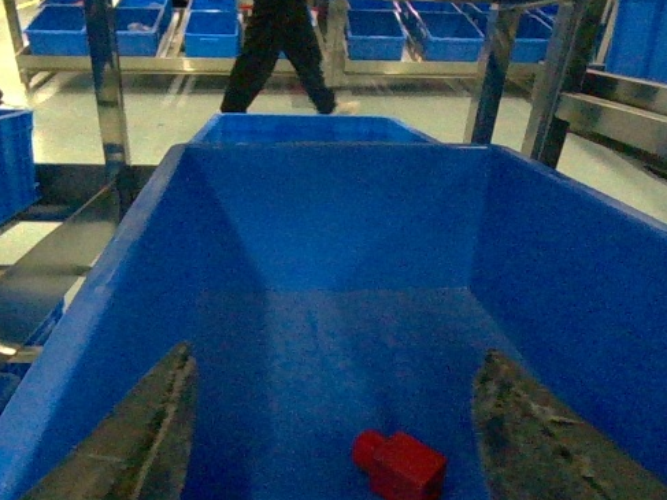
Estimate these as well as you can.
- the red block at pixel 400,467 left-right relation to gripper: right
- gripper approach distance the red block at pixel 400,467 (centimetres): 15
